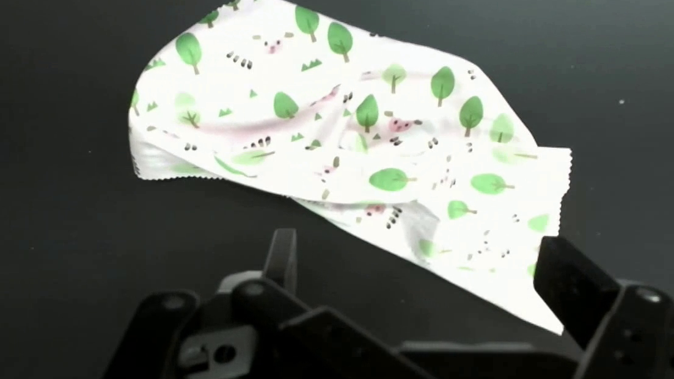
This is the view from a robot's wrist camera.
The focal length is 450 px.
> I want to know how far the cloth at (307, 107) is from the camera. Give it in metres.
Close to 0.253 m.
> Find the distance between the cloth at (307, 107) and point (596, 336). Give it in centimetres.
The distance is about 19.2 cm.
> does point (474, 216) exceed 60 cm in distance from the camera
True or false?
false
